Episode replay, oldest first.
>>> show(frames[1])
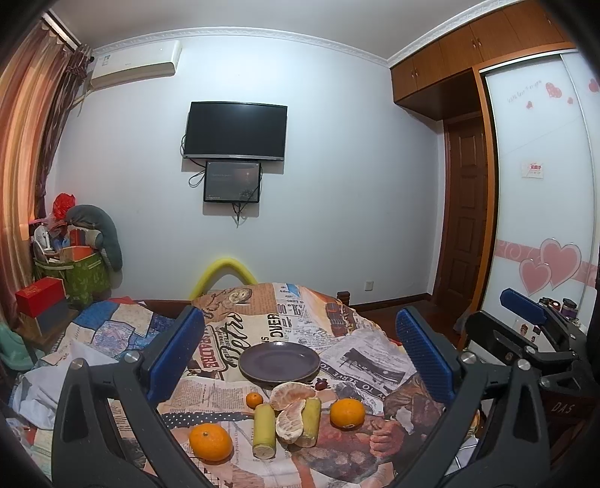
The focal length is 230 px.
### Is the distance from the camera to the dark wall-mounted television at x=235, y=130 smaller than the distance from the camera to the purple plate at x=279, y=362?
no

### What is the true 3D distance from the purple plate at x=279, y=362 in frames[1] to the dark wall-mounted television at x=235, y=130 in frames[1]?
1.50 m

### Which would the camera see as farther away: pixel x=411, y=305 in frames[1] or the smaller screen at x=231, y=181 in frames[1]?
pixel x=411, y=305 in frames[1]

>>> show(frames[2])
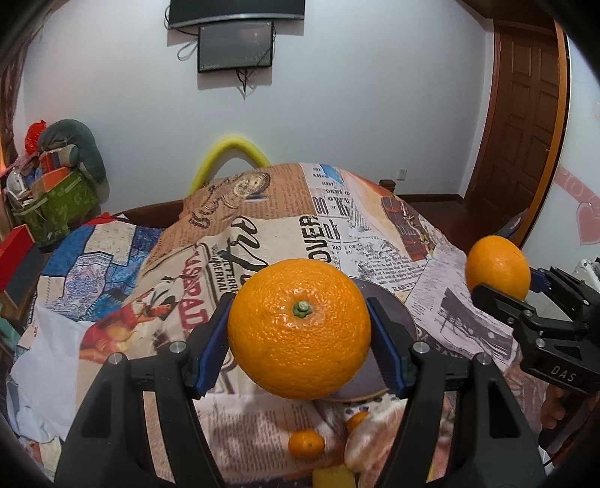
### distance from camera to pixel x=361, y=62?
1.08 m

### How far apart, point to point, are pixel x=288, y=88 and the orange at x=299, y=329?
1.38 m

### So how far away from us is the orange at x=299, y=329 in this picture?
0.08 m

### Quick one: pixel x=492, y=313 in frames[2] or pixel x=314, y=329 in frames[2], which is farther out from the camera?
pixel x=492, y=313 in frames[2]

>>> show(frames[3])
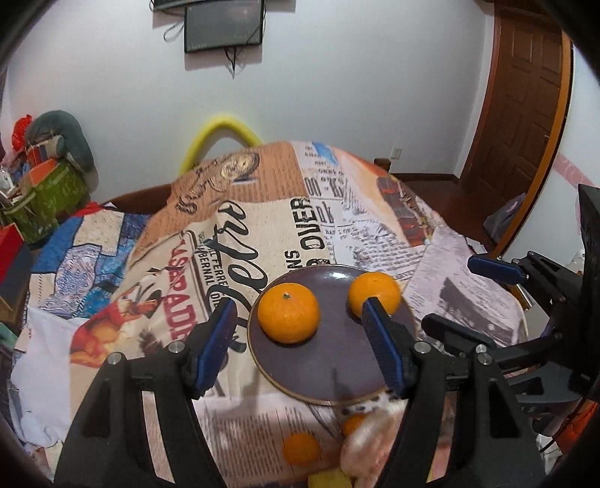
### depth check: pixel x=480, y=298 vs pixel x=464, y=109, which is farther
pixel x=464, y=109

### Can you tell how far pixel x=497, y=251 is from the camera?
1.01 m

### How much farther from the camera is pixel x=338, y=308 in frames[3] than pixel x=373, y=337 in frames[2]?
0.18 m

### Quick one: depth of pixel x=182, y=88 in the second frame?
0.94 m

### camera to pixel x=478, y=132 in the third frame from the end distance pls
1.54 m

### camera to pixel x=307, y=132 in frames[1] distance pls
1.68 m

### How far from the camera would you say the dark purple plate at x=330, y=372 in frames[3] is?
0.21 m

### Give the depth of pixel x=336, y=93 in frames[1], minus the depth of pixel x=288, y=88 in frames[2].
0.58 m

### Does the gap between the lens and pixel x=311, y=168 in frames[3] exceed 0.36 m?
yes

